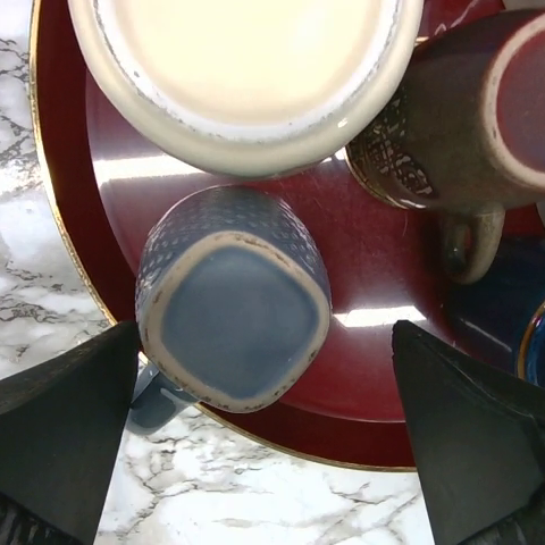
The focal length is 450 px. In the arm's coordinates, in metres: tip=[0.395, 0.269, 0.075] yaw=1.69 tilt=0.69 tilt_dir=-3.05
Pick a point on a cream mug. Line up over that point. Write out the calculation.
Cream mug: at (245, 87)
Spot straight below the gripper: (264, 333)
Offset right in the image ≈ -0.002 m
Offset up in the image ≈ 0.071 m
Image right, in the arm's axes = (cos(yaw), sin(yaw)) = (cos(1.69), sin(1.69)) = (-0.119, 0.993)
Image up, in the arm's axes = (-sin(yaw), cos(yaw)) = (-0.993, -0.119)
Move = offset right × image right + offset up × image up = -0.002 × (-0.119, 0.993) + 0.071 × (-0.993, -0.119) = (-0.070, -0.010) m
Goal = tip + move = (0.395, 0.269) + (-0.070, -0.010) = (0.325, 0.259) m
Length of the move = √((-0.070)² + (-0.010)²) = 0.071 m
Lined up to begin with (within 0.02 m)? 0.071 ≥ 0.02, so no
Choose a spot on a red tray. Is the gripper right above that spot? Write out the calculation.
Red tray: at (111, 182)
Spot straight below the gripper: (264, 333)
Offset right in the image ≈ -0.063 m
Offset up in the image ≈ 0.052 m
Image right, in the arm's axes = (cos(yaw), sin(yaw)) = (cos(1.69), sin(1.69)) = (-0.119, 0.993)
Image up, in the arm's axes = (-sin(yaw), cos(yaw)) = (-0.993, -0.119)
Move = offset right × image right + offset up × image up = -0.063 × (-0.119, 0.993) + 0.052 × (-0.993, -0.119) = (-0.044, -0.069) m
Goal = tip + move = (0.395, 0.269) + (-0.044, -0.069) = (0.351, 0.200) m
Length of the move = √((-0.044)² + (-0.069)²) = 0.082 m
Lined up (within 0.02 m)? 0.082 ≥ 0.02, so no
